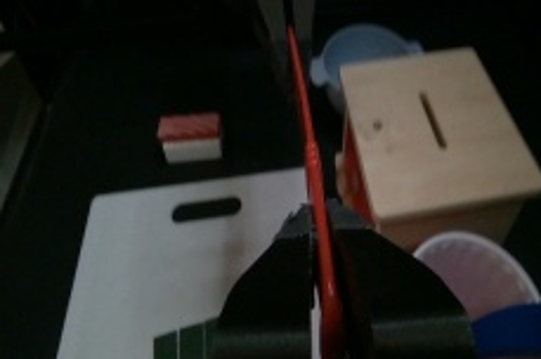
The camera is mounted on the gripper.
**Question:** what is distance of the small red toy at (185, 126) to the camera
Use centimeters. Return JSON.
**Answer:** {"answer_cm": 42.1}

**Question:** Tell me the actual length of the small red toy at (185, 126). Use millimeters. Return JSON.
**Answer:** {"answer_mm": 69}

